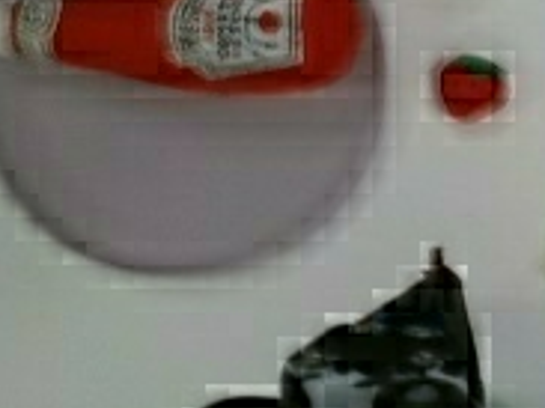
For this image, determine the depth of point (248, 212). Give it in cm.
59.9 centimeters
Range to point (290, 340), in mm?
608 millimeters
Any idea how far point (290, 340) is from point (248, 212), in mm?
88 millimeters
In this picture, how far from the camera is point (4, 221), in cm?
63.1 centimeters
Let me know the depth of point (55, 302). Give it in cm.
63.2 centimeters
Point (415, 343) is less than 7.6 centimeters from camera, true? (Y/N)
N
